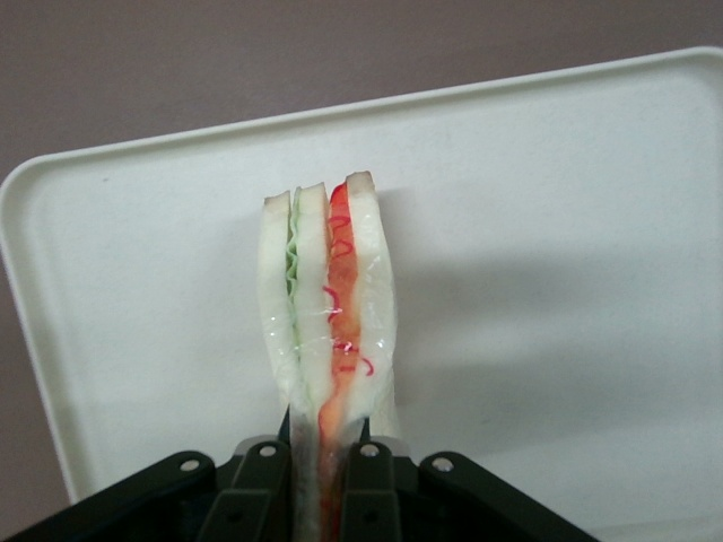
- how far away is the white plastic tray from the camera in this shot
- 22.5 centimeters
